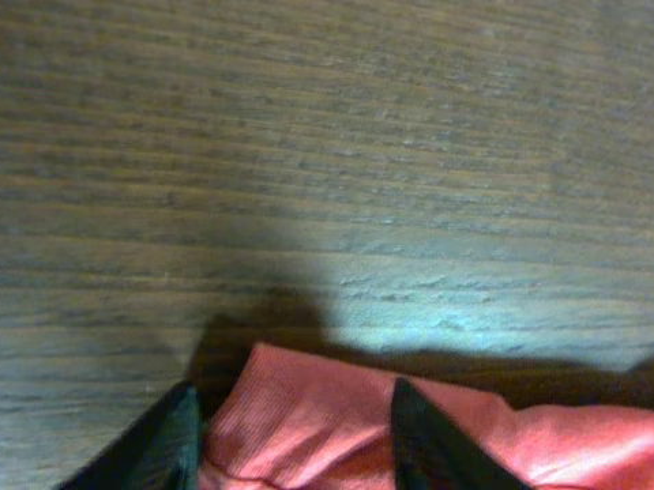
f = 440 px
Operator: What depth does the camera see the spot at (x=643, y=262) at in centimetres?
Robot: 13.6
Operator: Calculate the distance from the spot at (x=299, y=207) to the spot at (x=126, y=317). (Unit: centimetres)
Robot: 4.3
Operator: how far behind the spot at (x=259, y=110), depth-wise, is the spot at (x=609, y=365) in centimetres?
Robot: 5.2
Operator: How far is the spot at (x=299, y=207) from where the picture was taken in centimetres?
Robot: 9.6
